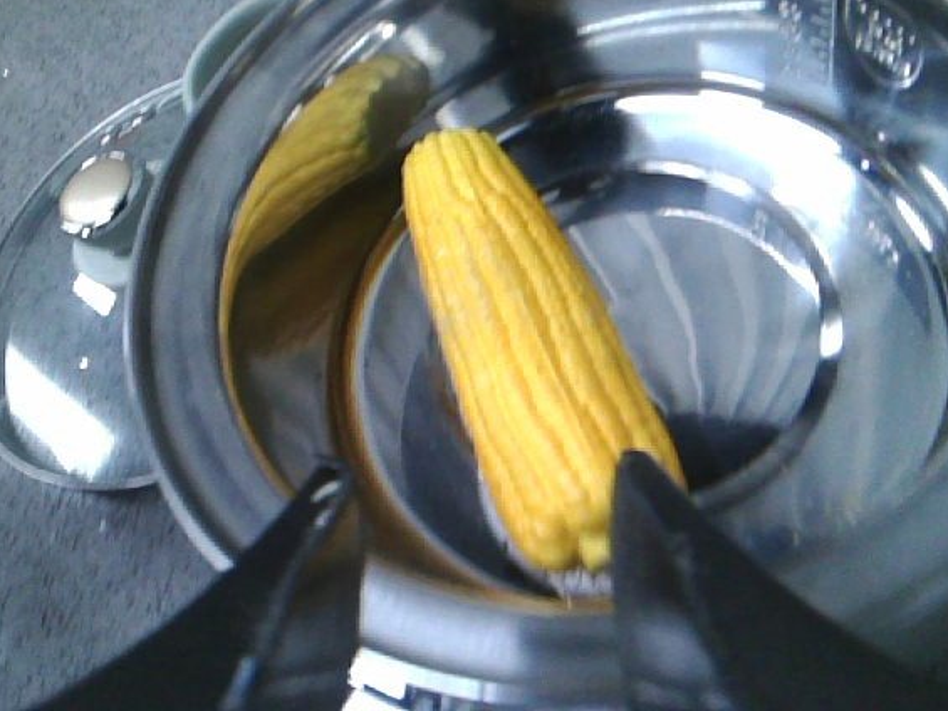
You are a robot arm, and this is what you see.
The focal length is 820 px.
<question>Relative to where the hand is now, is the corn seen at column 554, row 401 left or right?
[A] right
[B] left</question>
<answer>[A]</answer>
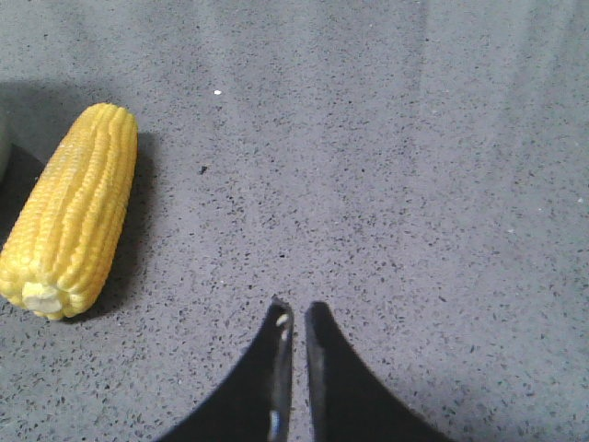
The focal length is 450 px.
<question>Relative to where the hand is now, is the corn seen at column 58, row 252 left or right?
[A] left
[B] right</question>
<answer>[A]</answer>
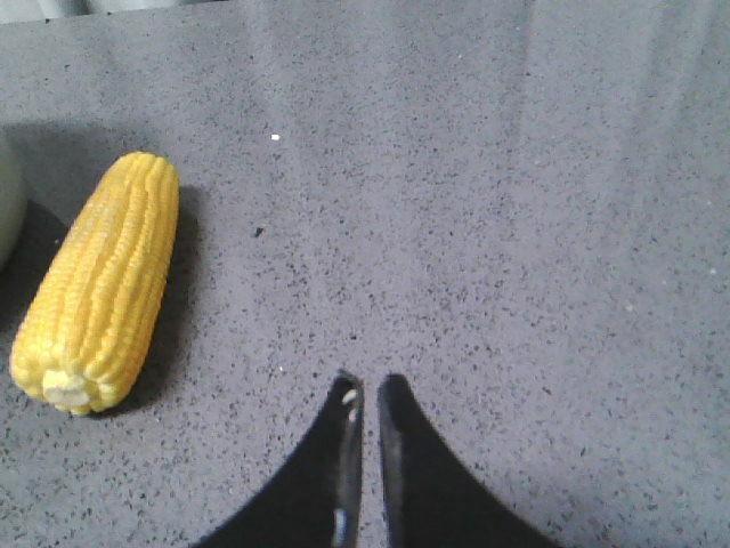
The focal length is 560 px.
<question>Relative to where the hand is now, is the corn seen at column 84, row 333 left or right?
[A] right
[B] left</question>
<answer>[B]</answer>
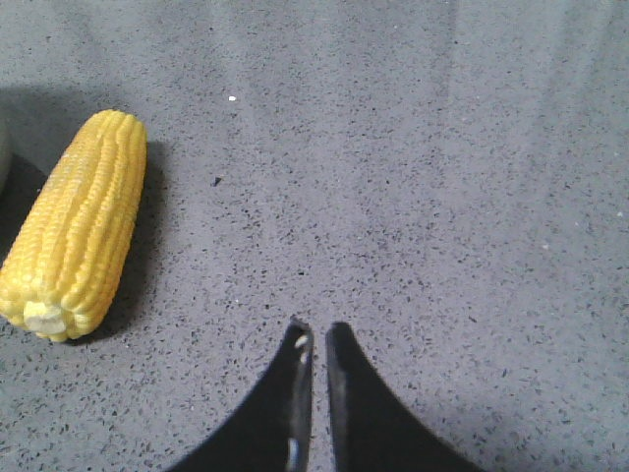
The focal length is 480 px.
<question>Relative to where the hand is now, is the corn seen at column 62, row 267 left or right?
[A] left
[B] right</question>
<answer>[A]</answer>
